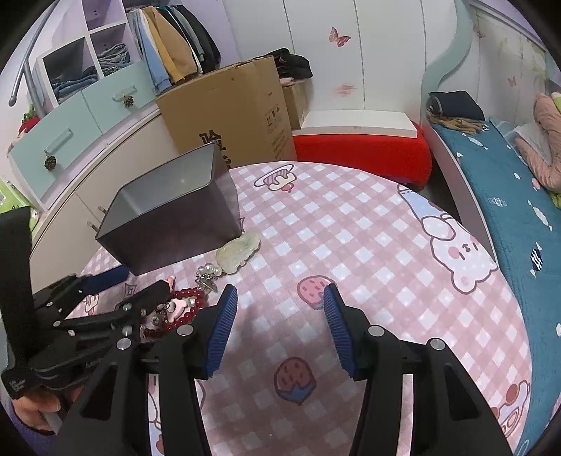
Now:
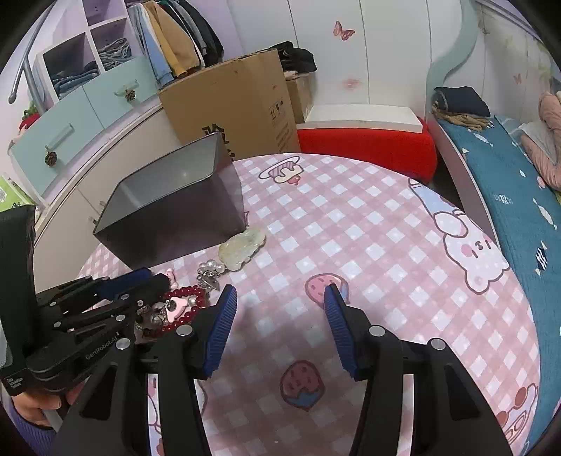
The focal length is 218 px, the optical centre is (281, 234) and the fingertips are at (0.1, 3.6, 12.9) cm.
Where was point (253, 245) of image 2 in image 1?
[248, 249]
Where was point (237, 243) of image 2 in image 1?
[234, 248]
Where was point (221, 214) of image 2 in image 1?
[218, 220]
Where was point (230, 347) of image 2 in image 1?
[228, 345]
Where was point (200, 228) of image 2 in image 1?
[198, 233]
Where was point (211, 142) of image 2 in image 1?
[209, 152]
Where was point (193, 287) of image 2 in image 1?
[193, 289]
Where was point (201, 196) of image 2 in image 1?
[199, 203]
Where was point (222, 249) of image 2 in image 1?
[219, 253]
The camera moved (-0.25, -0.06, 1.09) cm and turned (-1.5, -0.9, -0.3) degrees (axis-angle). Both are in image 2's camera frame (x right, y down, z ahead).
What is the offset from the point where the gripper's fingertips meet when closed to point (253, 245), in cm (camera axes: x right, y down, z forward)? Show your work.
Match in image 1: (248, 249)
Lens distortion: small
Without the rotation = (248, 249) rotated by (1.5, 0.9, 0.3) degrees = (251, 243)
Parallax in x = 251 − 253 = -2 px, too small to triangulate
Depth ≈ 17.8 cm
Right of the camera = (x − centre x) × depth / focal length = (253 − 281) × 17.8 / 218 = -2.3 cm
Down from the camera = (y − centre y) × depth / focal length = (245 − 234) × 17.8 / 218 = 0.9 cm
Offset = (right, down, depth) − fingertips = (-2.3, 0.9, 17.8) − (0.1, 3.6, 12.9) = (-2.4, -2.7, 4.9) cm
Between the fingers? no
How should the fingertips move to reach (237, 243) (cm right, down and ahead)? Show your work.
Match in image 1: (234, 248)
Lens distortion: small
Without the rotation = (234, 248) rotated by (1.5, 0.9, 0.3) degrees = (238, 242)
Parallax in x = 238 − 237 = 1 px, too small to triangulate
Depth ≈ 18.1 cm
Right of the camera = (x − centre x) × depth / focal length = (237 − 281) × 18.1 / 218 = -3.7 cm
Down from the camera = (y − centre y) × depth / focal length = (243 − 234) × 18.1 / 218 = 0.7 cm
Offset = (right, down, depth) − fingertips = (-3.7, 0.7, 18.1) − (0.1, 3.6, 12.9) = (-3.8, -2.9, 5.2) cm
Between the fingers? no
